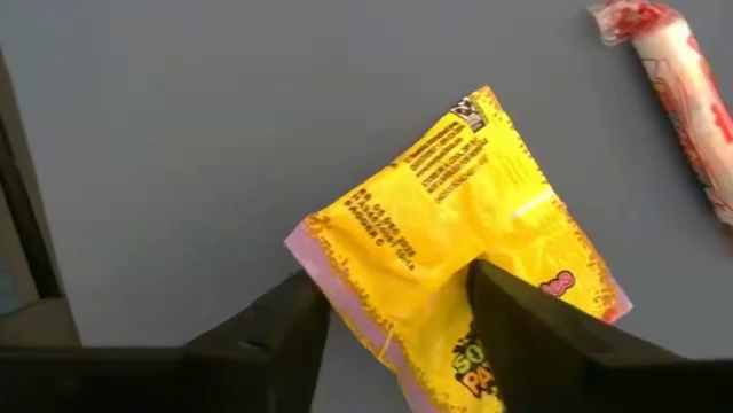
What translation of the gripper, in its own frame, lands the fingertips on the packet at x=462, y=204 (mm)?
15 mm right, then 20 mm up, then 2 mm forward
